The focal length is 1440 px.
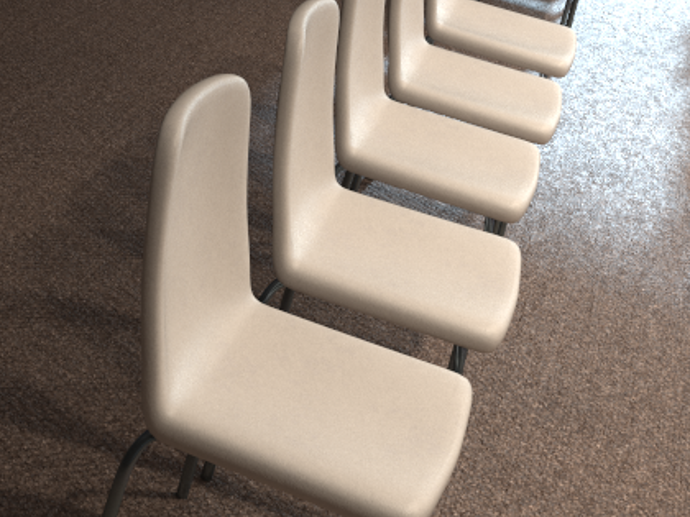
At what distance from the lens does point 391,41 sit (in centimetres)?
369

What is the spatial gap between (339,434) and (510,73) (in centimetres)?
201

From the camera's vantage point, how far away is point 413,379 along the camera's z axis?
95.6 inches

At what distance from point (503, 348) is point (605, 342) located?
326mm

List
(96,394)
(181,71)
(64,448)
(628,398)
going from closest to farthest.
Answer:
(64,448), (96,394), (628,398), (181,71)

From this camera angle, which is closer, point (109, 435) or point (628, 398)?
point (109, 435)

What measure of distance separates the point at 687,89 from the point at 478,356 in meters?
2.85

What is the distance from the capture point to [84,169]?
155 inches

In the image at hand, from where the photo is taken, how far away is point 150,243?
207 centimetres

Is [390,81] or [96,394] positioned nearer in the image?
[96,394]

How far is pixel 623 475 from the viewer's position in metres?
3.24

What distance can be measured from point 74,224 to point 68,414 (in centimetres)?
83

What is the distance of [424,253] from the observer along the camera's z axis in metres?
2.91

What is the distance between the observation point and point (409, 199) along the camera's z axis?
4.29m

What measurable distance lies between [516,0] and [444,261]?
3981 mm

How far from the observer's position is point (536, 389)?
3.48 metres

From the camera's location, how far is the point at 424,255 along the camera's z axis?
2902 mm

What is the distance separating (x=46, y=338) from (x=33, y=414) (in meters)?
0.29

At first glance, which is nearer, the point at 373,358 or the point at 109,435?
the point at 373,358

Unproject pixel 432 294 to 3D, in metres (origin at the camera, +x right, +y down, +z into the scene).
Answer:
(0.16, 0.06, 2.73)

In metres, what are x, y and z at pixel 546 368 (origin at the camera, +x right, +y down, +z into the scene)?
(0.49, 0.26, 3.58)

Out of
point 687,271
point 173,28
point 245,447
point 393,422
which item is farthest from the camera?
point 173,28

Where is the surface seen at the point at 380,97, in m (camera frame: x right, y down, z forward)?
(0.09, -0.40, 3.57)
